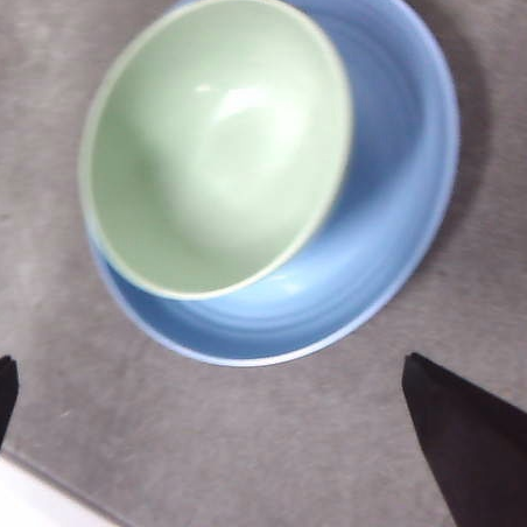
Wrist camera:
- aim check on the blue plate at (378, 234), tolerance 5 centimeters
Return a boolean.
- False
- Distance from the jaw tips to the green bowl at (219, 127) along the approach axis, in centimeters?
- 19.2 centimeters or so.
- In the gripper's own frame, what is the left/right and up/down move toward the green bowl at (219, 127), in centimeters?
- It's 0.5 centimeters right and 2.8 centimeters up in the gripper's frame.
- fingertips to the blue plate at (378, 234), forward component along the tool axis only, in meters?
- Close to 0.127 meters.
